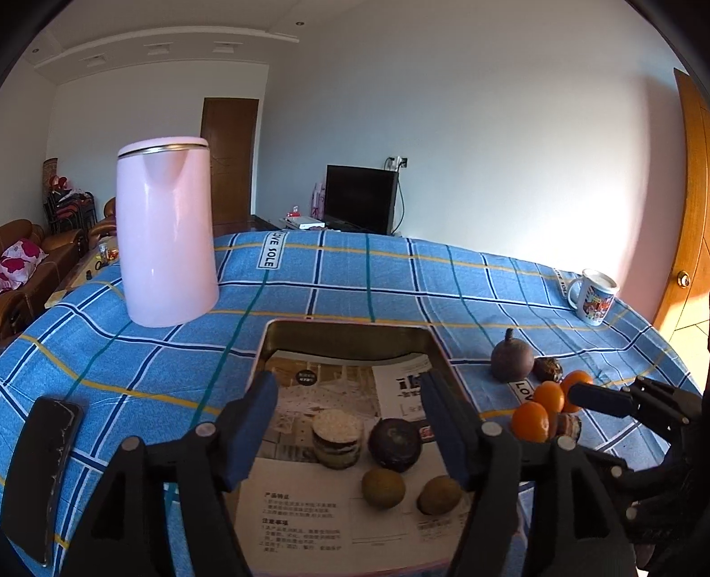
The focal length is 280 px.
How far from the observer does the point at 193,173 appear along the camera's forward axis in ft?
0.798

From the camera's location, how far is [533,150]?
1009mm

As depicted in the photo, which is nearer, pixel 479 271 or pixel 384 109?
pixel 479 271

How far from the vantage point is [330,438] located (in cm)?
14.6

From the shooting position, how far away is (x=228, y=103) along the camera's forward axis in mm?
3161

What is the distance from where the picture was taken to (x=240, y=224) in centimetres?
400.9

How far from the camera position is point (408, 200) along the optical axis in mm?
1732

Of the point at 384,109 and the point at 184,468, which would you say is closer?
the point at 184,468

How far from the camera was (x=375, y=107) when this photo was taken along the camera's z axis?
5.824 ft

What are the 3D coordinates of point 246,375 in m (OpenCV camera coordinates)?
(-0.097, 0.076, 0.223)

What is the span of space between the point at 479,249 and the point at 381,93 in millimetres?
1378

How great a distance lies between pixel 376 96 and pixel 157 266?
2124 mm

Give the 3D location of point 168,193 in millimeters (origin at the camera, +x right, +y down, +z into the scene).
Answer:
(-192, -102, 225)

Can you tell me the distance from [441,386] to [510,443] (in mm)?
39

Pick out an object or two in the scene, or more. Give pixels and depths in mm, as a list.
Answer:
- blue checked tablecloth (355, 276): 423 mm

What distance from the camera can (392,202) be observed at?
5.353 feet

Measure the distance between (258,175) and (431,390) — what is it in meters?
4.553

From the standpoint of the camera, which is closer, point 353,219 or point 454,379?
point 454,379
